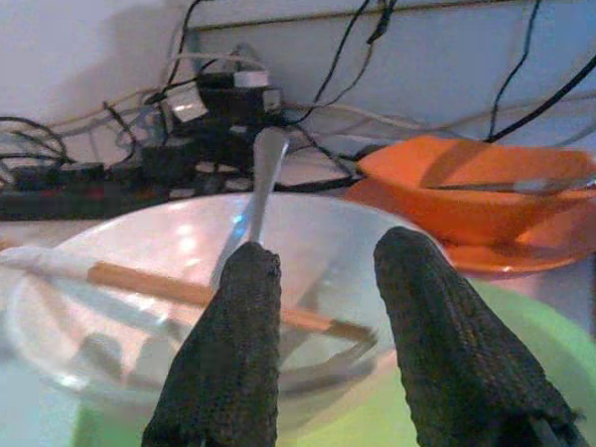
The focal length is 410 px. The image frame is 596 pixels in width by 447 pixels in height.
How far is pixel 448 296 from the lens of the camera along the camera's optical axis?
7.2 cm

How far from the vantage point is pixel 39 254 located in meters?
0.159

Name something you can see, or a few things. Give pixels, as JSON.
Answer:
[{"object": "white bowl", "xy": [126, 300]}]

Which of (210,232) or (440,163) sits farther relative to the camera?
(440,163)

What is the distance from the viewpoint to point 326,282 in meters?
0.210

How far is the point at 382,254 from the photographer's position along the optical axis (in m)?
0.097

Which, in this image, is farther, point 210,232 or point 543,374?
point 210,232

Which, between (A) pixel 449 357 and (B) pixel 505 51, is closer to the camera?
(A) pixel 449 357

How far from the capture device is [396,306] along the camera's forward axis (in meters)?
0.081

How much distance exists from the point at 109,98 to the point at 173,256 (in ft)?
1.685

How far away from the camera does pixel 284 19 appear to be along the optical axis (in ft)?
1.927

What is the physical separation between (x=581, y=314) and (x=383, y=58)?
386 mm

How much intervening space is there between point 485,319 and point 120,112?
67.5 centimetres

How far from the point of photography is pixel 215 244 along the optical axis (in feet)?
0.736

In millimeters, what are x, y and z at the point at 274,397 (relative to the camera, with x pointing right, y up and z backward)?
(-4, -29, -66)

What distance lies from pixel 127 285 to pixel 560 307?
251 millimetres

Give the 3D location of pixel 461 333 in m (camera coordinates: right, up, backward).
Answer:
(0.026, -0.018, -0.064)

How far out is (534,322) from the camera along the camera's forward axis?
0.671 feet
